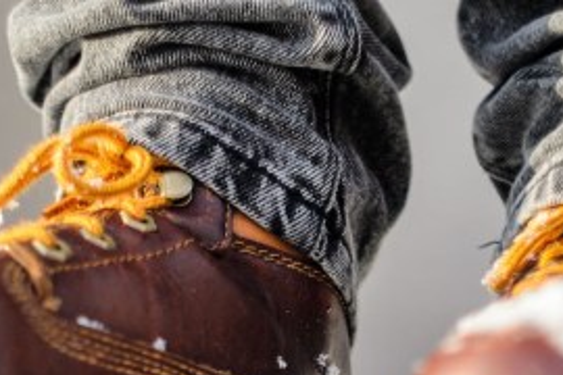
Query: What's the camera depth reading for the jeans hem near (261,190) (inches)? Answer in JSON.
Result: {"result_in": 29.7}
Query: In this image, which is closer: the surface at (509,9) or the surface at (561,309)? Answer in JSON.
Result: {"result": "surface at (561,309)"}
Query: Compute the norm of the vector from the surface at (240,205) to the jeans hem near (261,190). Answer in inches. Answer in JSON.
Result: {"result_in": 0.5}
Query: Quick one: depth of the surface at (353,55) (inches)? Answer in JSON.
Result: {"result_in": 31.9}
Query: Please report the distance between the lens and the surface at (240,205). Answer in inches. Answer in JSON.
Result: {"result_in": 29.4}
Query: Not the pixel distance, the real one: how far is the surface at (509,9) from the surface at (353,55) (inches)? Answer in JSON.
Result: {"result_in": 4.4}
